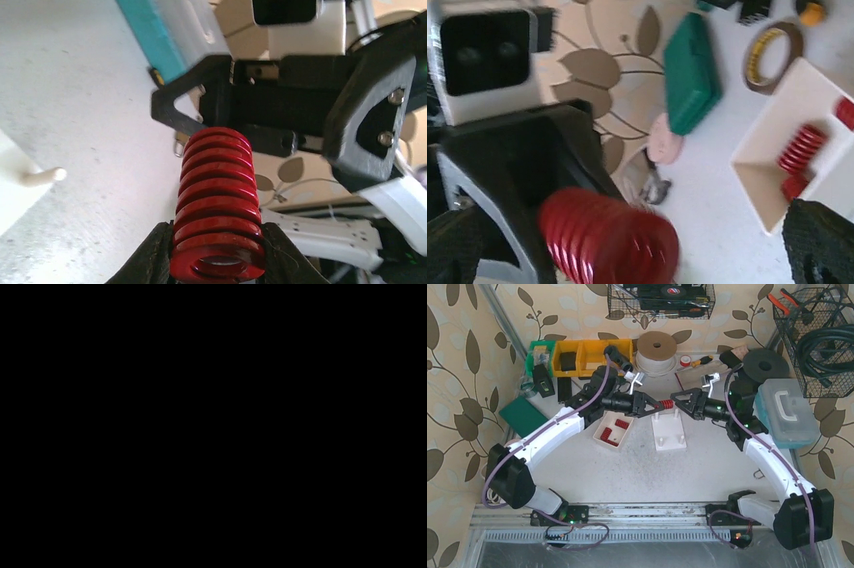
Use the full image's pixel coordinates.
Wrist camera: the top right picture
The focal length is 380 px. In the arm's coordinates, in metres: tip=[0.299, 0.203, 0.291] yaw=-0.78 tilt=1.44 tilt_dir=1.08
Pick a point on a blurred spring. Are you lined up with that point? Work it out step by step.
Blurred spring: at (609, 249)
Going straight down, the gripper lands at: (624, 224)
Gap right in the picture ~ -0.001 m
Gap up in the picture ~ -0.007 m
Picture right, in the arm's axes = (cos(yaw), sin(yaw)) = (cos(-0.78), sin(-0.78)) = (0.711, -0.703)
Picture up, in the arm's axes = (-sin(yaw), cos(yaw)) = (0.703, 0.711)
Move = gap right * picture right + gap up * picture up = -0.001 * (0.711, -0.703) + (-0.007) * (0.703, 0.711) = (-0.006, -0.004) m
Goal = tip + move = (0.299, 0.203) + (-0.006, -0.004) = (0.293, 0.199) m
Distance to move = sqrt((-0.006)**2 + (-0.004)**2) = 0.007 m
Lined up (within 0.02 m)? 0.007 < 0.02, so yes
